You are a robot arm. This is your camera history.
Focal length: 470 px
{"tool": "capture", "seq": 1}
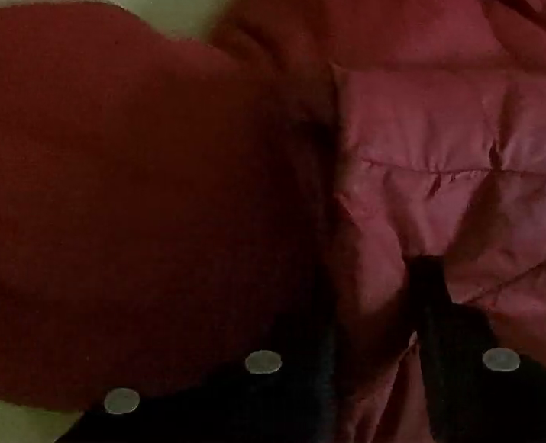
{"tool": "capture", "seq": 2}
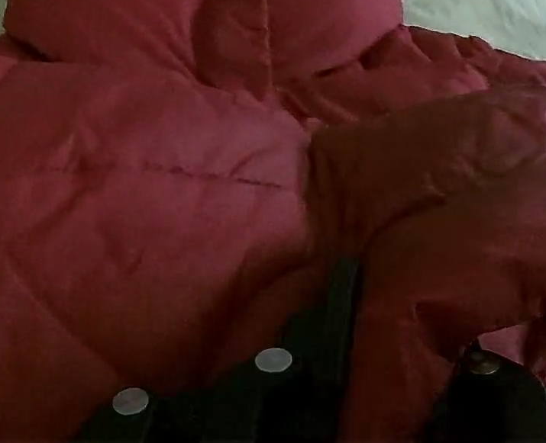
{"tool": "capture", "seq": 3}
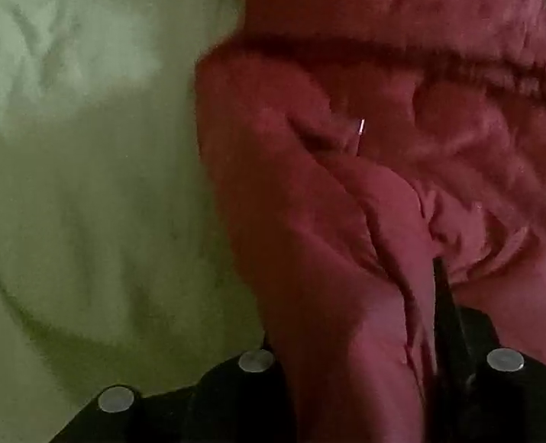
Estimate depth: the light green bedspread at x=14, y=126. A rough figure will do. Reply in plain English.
About 297 mm from the camera.
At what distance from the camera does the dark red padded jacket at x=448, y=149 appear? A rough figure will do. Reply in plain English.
Around 314 mm.
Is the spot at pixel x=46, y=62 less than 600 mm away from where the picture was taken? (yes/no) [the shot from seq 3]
yes
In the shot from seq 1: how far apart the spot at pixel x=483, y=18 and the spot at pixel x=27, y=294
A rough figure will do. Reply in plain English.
Roughly 225 mm in a straight line.
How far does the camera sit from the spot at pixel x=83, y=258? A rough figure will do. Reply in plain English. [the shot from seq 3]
Approximately 255 mm.
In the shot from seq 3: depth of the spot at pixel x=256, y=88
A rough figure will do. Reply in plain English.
Looks like 313 mm.
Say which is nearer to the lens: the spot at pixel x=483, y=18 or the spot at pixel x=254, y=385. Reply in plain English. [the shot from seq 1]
The spot at pixel x=254, y=385 is closer to the camera.
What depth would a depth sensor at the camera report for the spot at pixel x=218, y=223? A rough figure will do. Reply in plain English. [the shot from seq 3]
It's about 287 mm away.
